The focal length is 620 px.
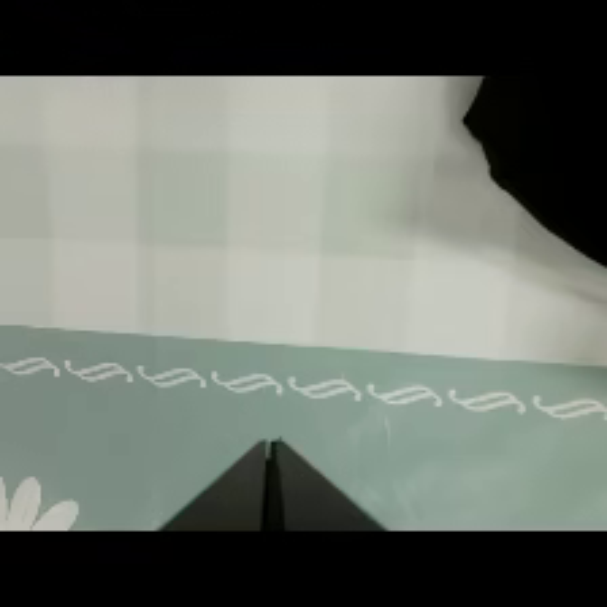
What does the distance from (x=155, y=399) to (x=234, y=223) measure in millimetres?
98

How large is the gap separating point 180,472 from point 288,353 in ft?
0.28

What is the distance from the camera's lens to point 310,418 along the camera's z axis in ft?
1.00

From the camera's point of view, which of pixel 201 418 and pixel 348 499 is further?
pixel 201 418

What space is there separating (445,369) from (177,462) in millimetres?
141

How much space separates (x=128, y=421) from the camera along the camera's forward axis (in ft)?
1.04

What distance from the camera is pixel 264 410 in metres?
0.31

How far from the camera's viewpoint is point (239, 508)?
14.2cm

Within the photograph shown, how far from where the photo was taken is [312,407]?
0.30m

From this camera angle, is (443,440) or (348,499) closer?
(348,499)

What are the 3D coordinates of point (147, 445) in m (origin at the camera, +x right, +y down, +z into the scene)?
(-0.060, 0.056, 0.320)

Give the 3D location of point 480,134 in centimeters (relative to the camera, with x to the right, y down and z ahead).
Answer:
(8.9, -8.4, 25.6)

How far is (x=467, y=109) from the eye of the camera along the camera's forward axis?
25.4 centimetres

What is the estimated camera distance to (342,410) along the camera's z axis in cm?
30.0

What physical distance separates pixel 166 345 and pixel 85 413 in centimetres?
5.8

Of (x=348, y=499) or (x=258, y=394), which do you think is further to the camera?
(x=258, y=394)

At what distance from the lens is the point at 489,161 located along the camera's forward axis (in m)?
0.26

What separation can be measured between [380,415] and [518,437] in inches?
2.53

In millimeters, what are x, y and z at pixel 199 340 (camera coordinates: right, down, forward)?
(-31, 1, 301)

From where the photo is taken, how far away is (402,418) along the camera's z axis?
0.30 m

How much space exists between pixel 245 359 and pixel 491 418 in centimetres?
11.9
